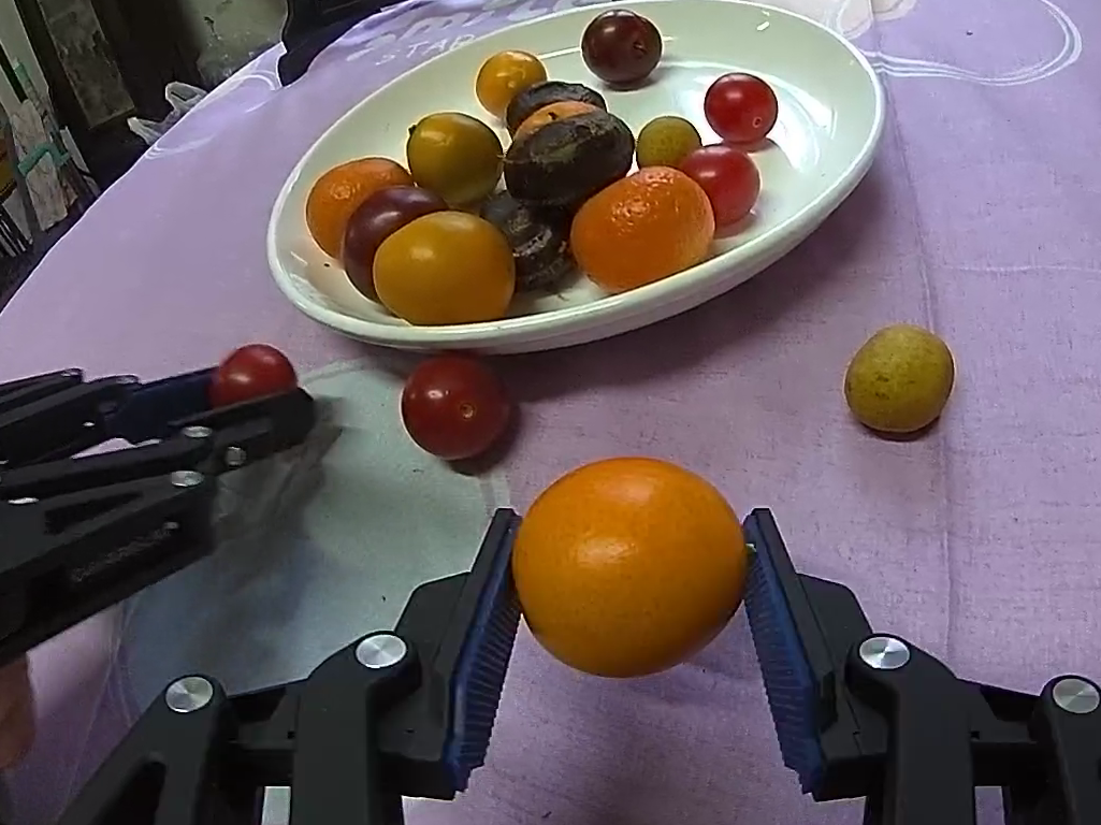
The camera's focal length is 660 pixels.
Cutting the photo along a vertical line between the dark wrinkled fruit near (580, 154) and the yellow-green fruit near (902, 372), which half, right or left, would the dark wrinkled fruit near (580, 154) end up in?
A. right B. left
B
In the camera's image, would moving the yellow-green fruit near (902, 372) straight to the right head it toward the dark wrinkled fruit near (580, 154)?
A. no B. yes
A
